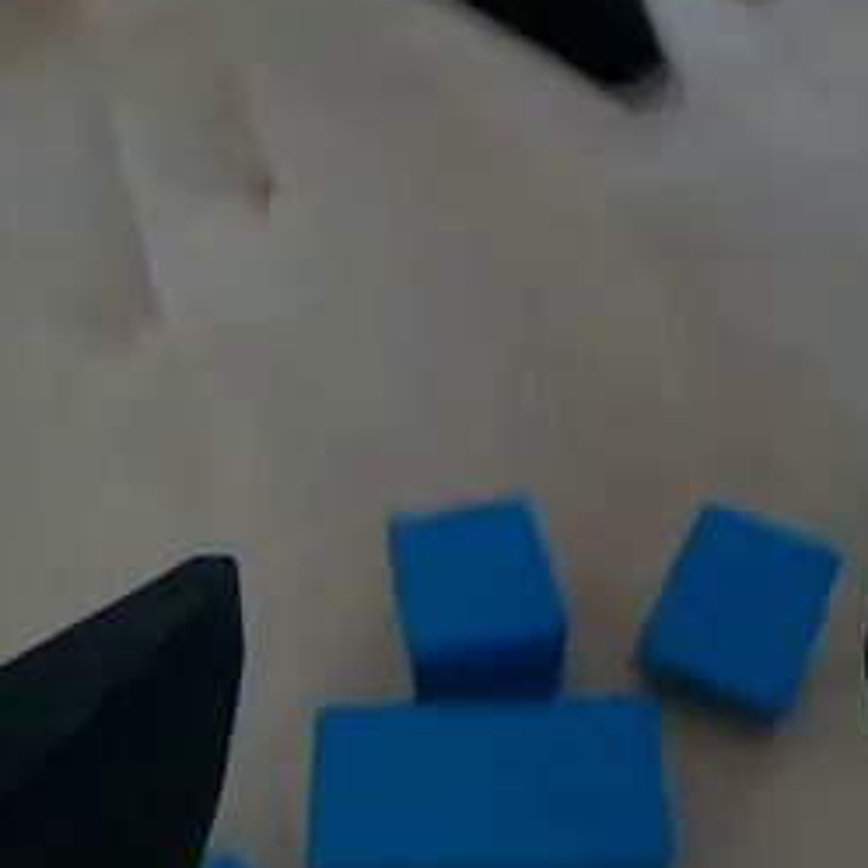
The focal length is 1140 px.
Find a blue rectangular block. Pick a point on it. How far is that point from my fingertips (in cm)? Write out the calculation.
Where the fingertips would meet: at (555, 610), depth ~ 10.9 cm
Blue rectangular block: at (488, 803), depth ~ 18.9 cm
Forward = object depth - fingertip depth = 18.9 - 10.9 = 8.0 cm
Right of the fingertips ~ -0.3 cm
Down from the fingertips ~ 4.6 cm
Distance = sqrt(forward**2 + right**2 + down**2) = sqrt(8.0**2 + (-0.3)**2 + 4.6**2) = 9.2 cm
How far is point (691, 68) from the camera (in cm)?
37.4
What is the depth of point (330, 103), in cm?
36.8
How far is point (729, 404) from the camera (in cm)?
28.1
